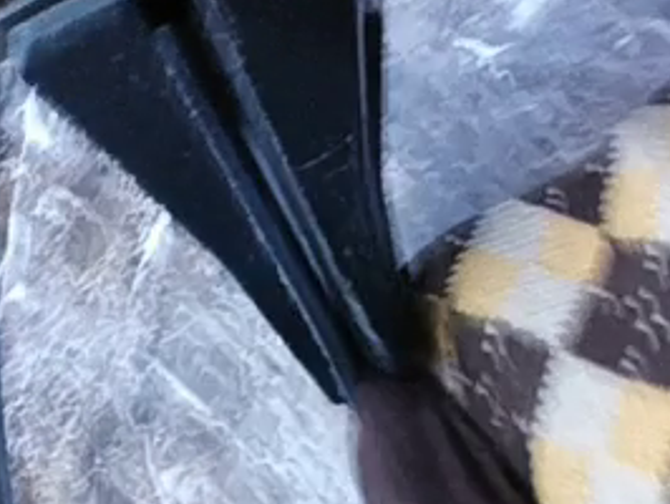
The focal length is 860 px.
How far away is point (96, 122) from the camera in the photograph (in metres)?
0.115

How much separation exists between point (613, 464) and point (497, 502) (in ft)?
0.057

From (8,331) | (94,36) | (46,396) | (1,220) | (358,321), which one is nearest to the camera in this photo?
(94,36)

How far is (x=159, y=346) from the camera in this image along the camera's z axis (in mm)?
216

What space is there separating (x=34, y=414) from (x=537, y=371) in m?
0.178

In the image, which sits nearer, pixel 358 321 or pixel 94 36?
pixel 94 36

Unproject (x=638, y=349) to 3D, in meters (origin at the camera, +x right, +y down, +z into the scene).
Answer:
(0.043, 0.013, 0.118)

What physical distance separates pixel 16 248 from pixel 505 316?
0.819 ft

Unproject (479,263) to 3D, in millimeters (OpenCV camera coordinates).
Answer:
(25, 2, 147)

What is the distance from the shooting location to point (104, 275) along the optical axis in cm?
26.0

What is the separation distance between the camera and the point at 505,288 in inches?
5.48

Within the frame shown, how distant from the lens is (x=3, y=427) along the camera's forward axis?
263 millimetres

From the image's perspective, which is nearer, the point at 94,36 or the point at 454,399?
the point at 94,36

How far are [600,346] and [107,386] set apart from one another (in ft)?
0.483

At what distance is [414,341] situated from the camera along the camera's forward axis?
0.454 ft

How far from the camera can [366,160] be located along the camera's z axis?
12.0cm

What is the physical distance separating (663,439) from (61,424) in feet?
0.589

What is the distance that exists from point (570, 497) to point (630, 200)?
0.160 feet

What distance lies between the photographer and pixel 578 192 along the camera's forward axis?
0.464ft

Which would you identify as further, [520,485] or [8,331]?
[8,331]

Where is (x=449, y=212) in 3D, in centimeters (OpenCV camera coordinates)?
(2.2, -0.8, 16.8)

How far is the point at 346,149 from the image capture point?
0.388 ft

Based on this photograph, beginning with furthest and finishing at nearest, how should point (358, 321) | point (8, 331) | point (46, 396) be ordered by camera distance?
point (8, 331), point (46, 396), point (358, 321)
